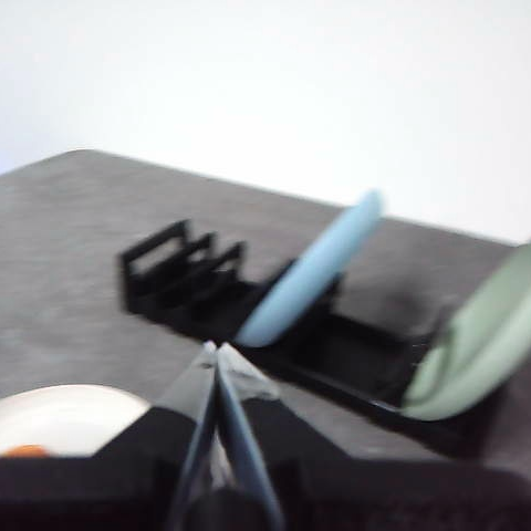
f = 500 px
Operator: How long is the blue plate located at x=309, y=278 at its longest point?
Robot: close to 18.6 centimeters
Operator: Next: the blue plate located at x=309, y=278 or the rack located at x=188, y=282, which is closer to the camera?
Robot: The blue plate, by the look of it.
